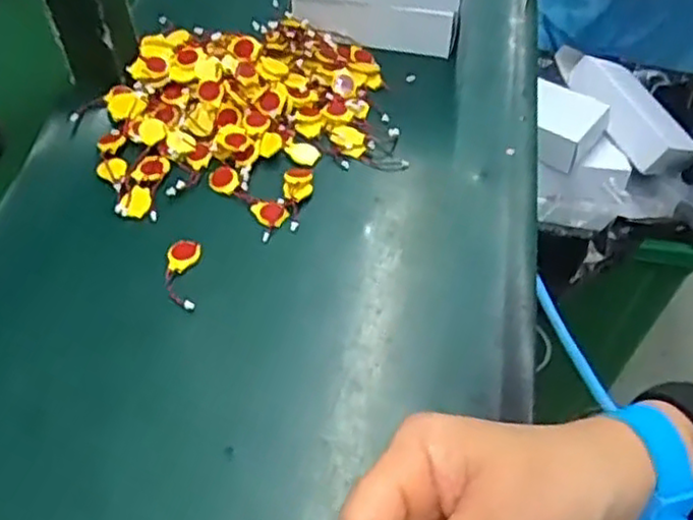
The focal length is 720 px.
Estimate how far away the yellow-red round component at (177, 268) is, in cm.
45.4
